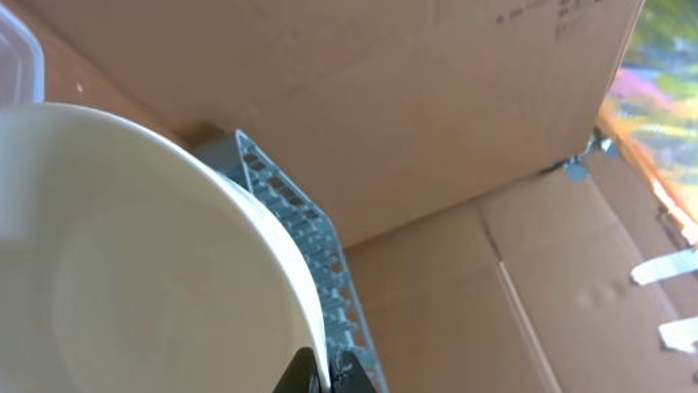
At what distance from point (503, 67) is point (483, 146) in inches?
9.76

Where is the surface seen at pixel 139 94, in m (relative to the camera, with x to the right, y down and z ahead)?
(-0.293, -0.142, 0.599)

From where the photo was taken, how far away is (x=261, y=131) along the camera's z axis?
2.446ft

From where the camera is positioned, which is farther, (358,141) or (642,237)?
(642,237)

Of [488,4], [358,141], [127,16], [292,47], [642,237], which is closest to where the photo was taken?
[127,16]

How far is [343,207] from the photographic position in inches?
42.62

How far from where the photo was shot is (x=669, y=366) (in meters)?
0.995

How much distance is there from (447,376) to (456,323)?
13.6 centimetres

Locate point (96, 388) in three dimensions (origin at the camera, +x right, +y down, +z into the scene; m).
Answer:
(-0.084, 0.063, 0.137)

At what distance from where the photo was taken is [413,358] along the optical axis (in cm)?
115.8

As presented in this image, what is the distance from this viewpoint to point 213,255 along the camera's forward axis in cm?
13.6

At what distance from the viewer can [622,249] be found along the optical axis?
110.7 centimetres

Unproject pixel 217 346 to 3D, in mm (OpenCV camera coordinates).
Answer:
(-43, 49, 139)

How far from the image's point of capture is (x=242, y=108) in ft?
2.244

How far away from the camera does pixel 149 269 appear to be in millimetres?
138

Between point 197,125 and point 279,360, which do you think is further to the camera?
point 197,125

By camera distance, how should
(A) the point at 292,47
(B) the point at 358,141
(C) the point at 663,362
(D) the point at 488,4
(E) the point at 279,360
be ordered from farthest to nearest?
(C) the point at 663,362
(B) the point at 358,141
(D) the point at 488,4
(A) the point at 292,47
(E) the point at 279,360

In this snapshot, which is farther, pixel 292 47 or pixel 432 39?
pixel 432 39

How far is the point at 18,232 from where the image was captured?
125 millimetres

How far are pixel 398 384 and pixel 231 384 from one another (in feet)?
3.632

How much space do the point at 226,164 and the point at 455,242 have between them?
0.795 metres

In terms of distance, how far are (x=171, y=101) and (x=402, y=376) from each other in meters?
0.899

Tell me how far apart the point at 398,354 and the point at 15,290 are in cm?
114.2
